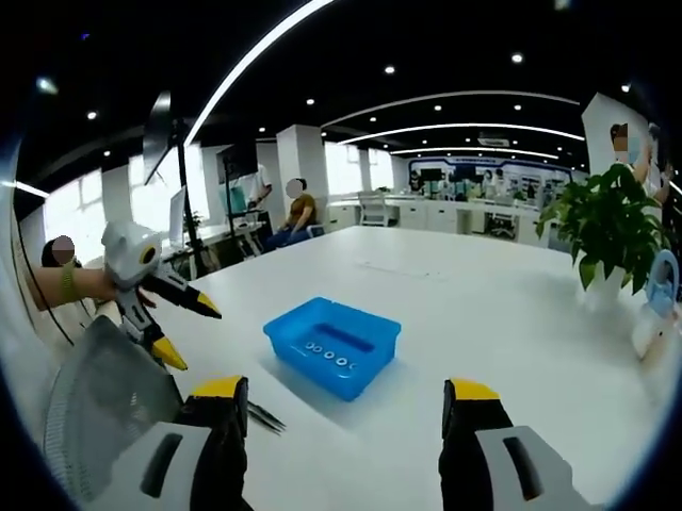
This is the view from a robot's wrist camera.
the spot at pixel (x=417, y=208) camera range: 253.0 cm
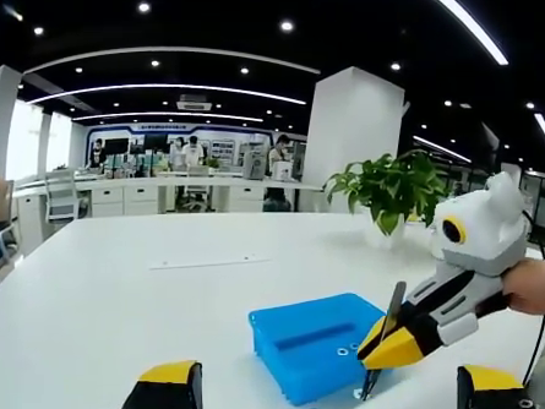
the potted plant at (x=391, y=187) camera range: 65.6 cm
